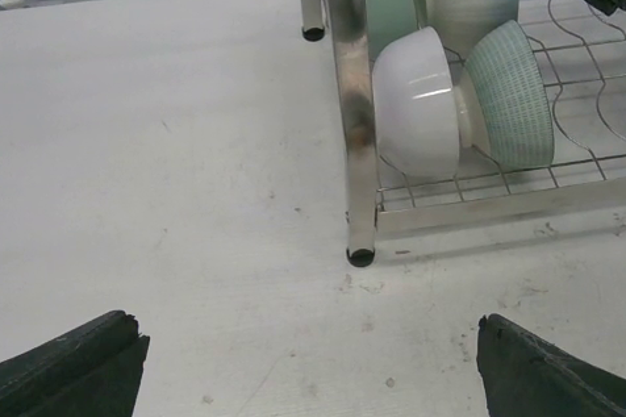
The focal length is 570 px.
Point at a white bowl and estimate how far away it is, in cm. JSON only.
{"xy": [412, 79], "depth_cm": 38.2}
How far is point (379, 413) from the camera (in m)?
0.414
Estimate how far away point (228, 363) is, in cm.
43.4
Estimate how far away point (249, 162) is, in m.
0.519
